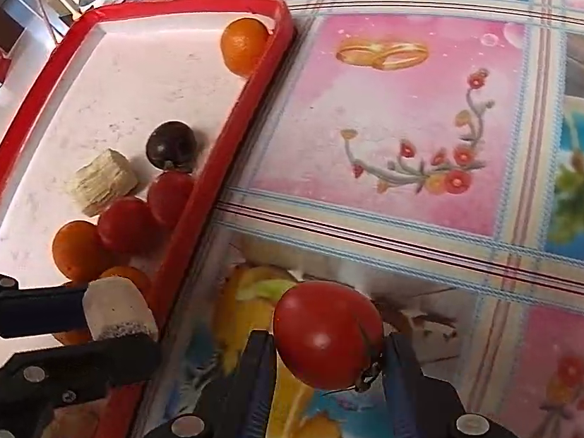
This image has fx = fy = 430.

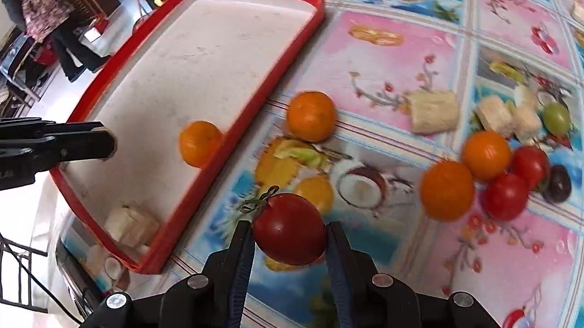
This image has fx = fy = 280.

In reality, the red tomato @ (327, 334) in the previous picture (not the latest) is 3 cm wide.
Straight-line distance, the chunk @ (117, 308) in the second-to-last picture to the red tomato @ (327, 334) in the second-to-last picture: 8 cm.
